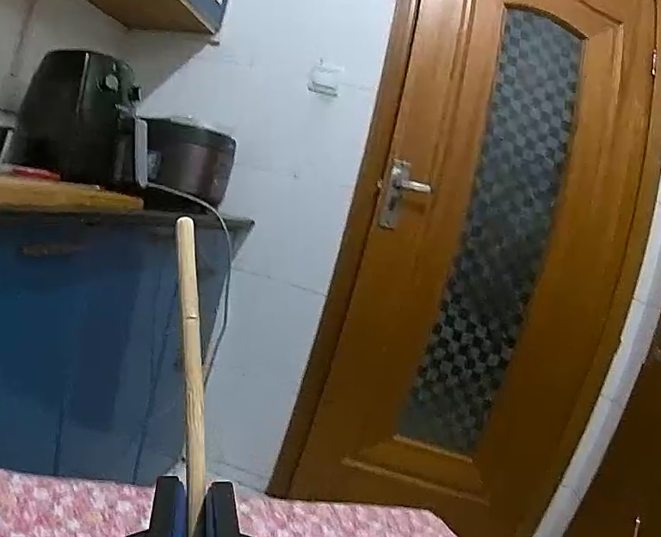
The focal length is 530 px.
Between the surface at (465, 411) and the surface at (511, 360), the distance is 20 cm.
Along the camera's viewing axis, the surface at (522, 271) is 142 cm out.
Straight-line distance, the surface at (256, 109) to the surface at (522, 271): 87 cm.
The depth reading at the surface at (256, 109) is 148 cm.
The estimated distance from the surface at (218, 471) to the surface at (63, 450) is 85 cm.
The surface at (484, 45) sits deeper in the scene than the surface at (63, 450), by 60 cm.
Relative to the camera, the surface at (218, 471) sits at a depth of 155 cm.
